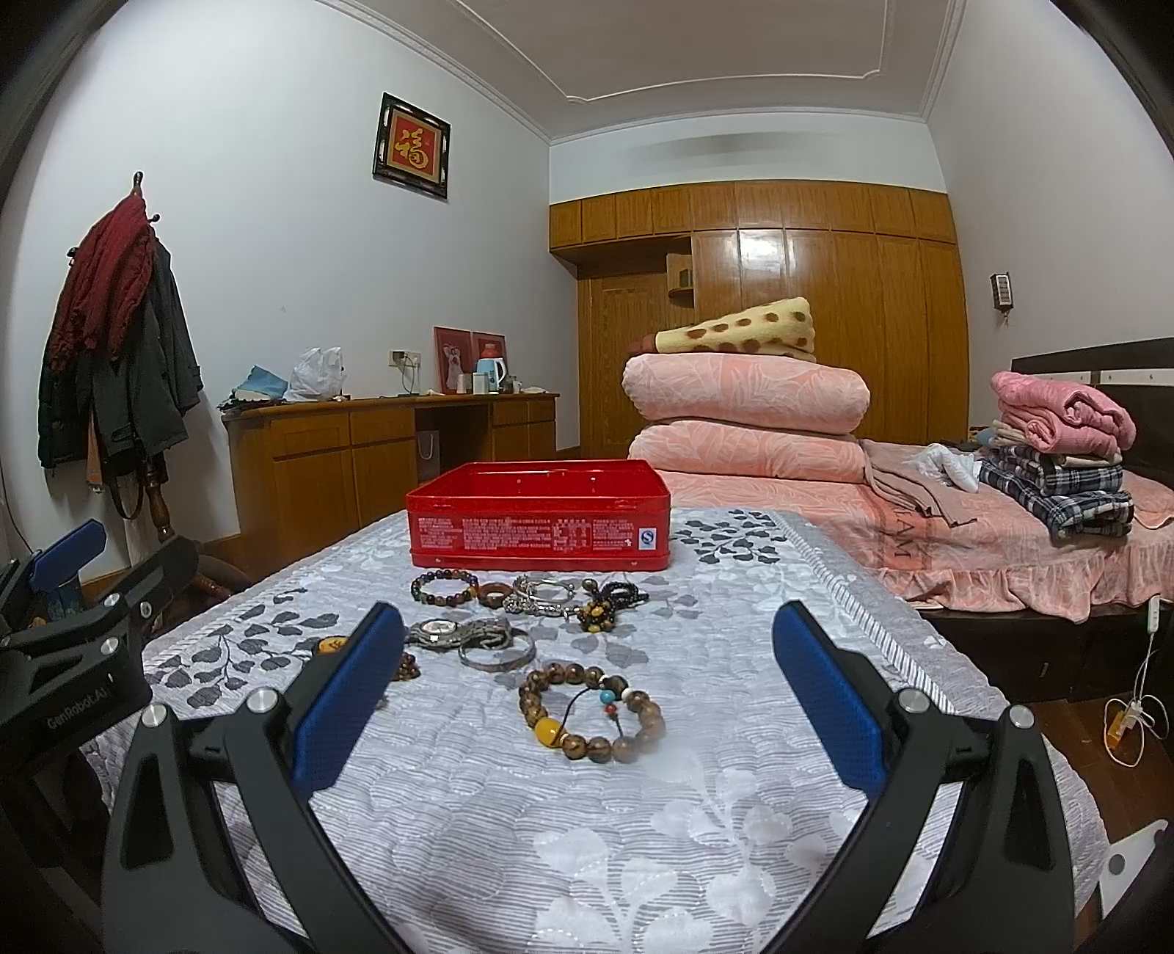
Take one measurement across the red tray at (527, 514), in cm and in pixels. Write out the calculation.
True span ≈ 23.8 cm
Edge pixels: (408, 518), (668, 514)
Span in pixels = sqrt((668 - 408)^2 + (518 - 514)^2) = 260 px
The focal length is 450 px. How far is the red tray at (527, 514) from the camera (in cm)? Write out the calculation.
Depth = focal length * true span / span in pixels = 450 * 23.8 / 260 = 41.2 cm
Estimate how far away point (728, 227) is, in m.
3.093
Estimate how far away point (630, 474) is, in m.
0.610
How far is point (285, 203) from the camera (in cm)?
150.0
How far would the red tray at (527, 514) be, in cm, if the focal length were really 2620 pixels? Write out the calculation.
Depth = focal length * true span / span in pixels = 2620 * 23.8 / 260 = 239.8 cm
